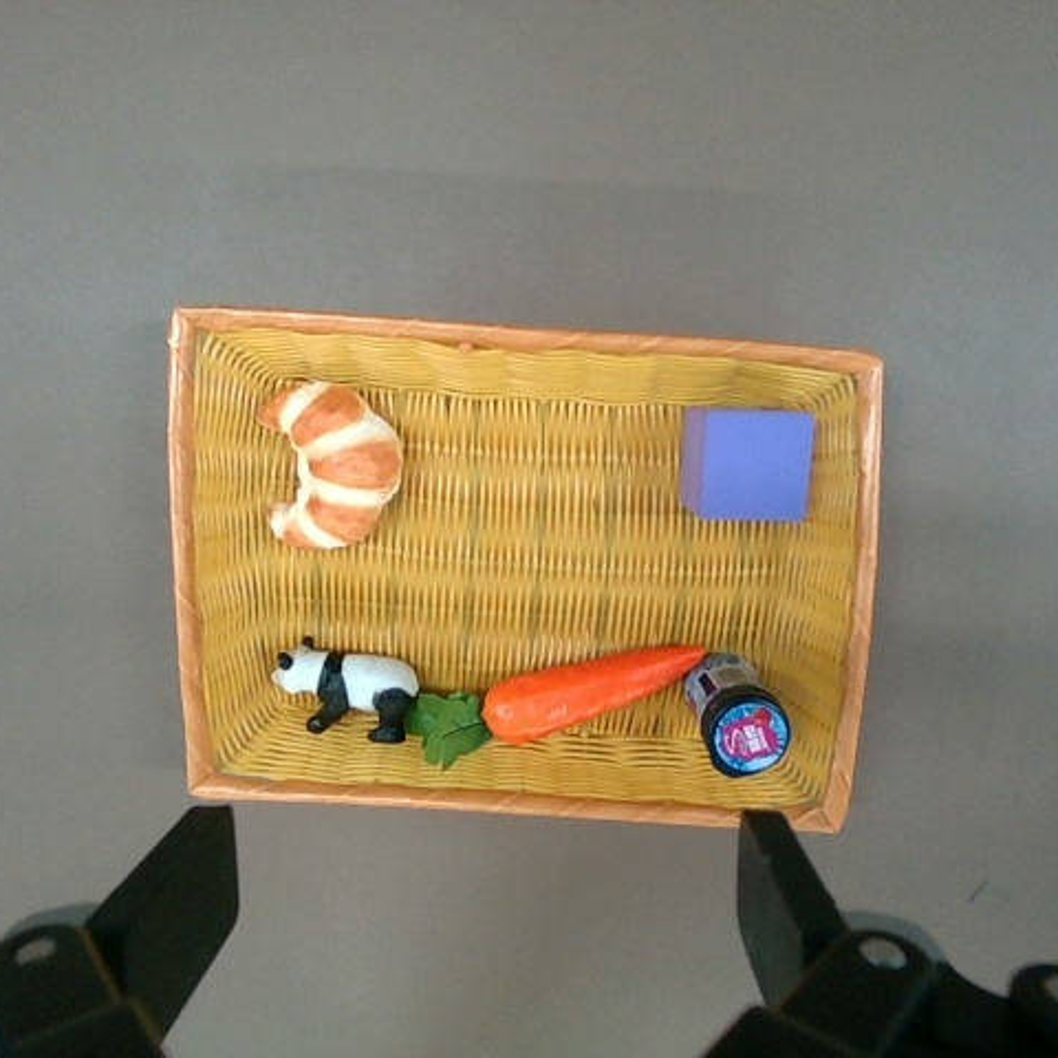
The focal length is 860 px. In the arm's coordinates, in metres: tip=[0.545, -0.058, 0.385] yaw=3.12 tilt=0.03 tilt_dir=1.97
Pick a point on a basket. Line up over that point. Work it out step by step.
Basket: at (536, 541)
Going straight down, the gripper lands at: (517, 566)
Gap right in the image ≈ 0.014 m
Gap up in the image ≈ 0.016 m
Image right, in the arm's axes = (cos(yaw), sin(yaw)) = (cos(3.12), sin(3.12)) = (-1.000, 0.022)
Image up, in the arm's axes = (-sin(yaw), cos(yaw)) = (-0.022, -1.000)
Move = gap right * image right + gap up * image up = 0.014 * (-1.000, 0.022) + 0.016 * (-0.022, -1.000) = (-0.014, -0.016) m
New position = tip + move = (0.545, -0.058) + (-0.014, -0.016) = (0.531, -0.074) m
Length of the move = sqrt((-0.014)^2 + (-0.016)^2) = 0.021 m
Already lined up (within 0.02 m)? 0.021 >= 0.02, so no
